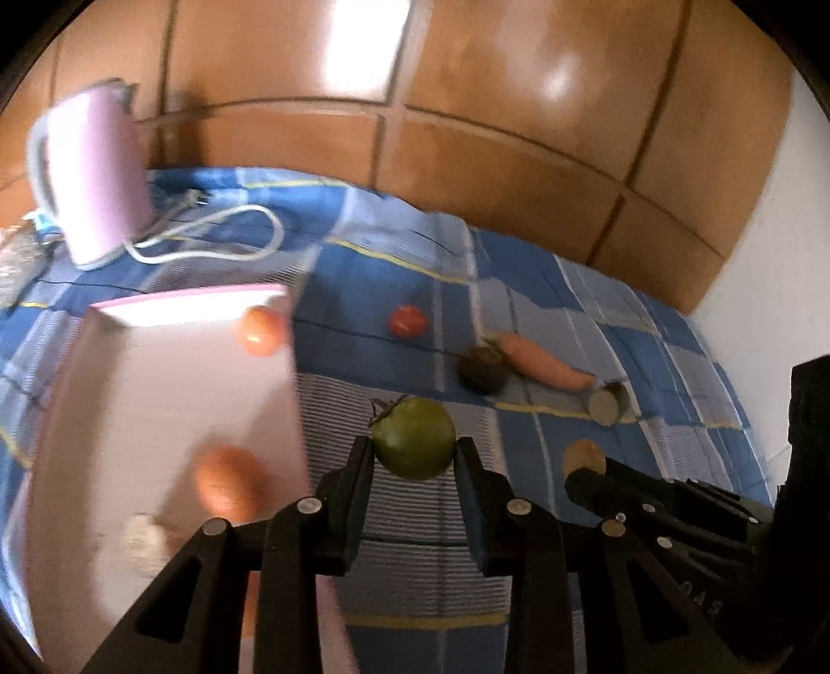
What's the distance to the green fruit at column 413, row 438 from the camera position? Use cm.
11.0 centimeters
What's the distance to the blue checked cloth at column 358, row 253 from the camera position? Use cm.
31.0 centimeters
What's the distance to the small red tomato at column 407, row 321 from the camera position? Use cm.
25.3 centimeters
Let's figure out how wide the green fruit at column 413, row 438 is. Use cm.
3.1 centimeters
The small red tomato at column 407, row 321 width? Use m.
0.032 meters
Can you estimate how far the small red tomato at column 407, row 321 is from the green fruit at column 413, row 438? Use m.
0.155 meters
